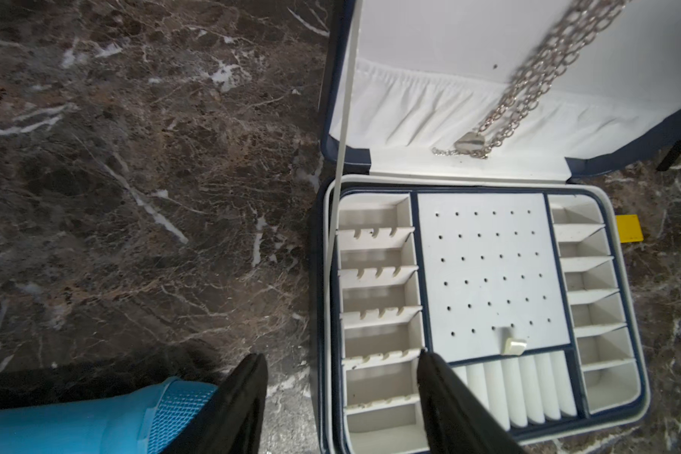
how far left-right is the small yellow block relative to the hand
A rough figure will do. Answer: Right 322 mm
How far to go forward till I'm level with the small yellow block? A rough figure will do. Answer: 189 mm
